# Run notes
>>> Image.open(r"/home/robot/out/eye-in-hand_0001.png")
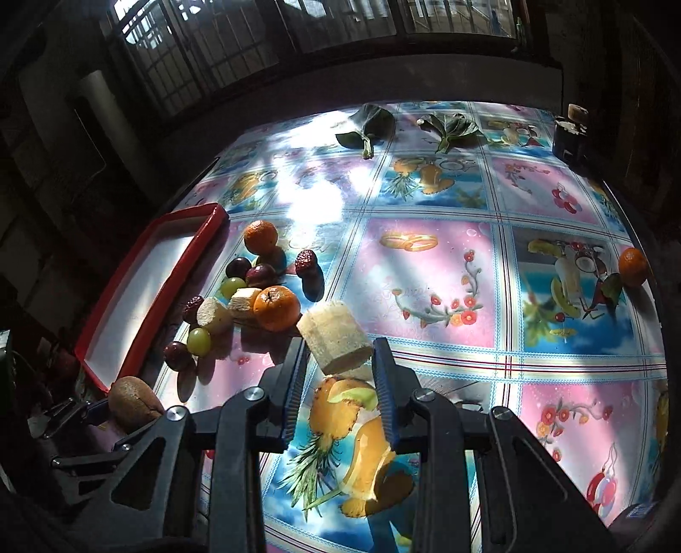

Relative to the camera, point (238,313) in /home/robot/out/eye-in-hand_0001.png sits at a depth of 8.2 inches.
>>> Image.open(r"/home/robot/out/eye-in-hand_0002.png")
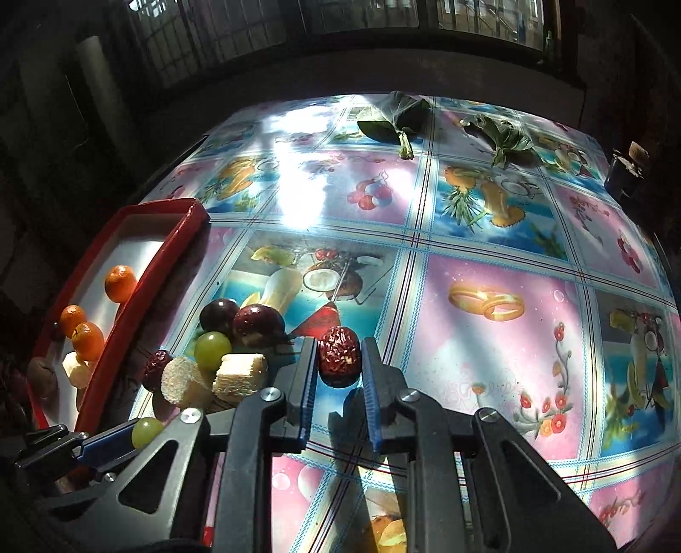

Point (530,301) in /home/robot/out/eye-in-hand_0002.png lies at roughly 5.4 inches from the camera.
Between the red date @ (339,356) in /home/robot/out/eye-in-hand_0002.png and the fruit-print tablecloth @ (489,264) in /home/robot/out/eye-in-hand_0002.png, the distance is 4.8 inches.
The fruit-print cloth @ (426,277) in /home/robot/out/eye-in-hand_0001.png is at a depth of 7.9 inches.
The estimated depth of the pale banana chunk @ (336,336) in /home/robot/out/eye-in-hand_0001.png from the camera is 4.6 inches.
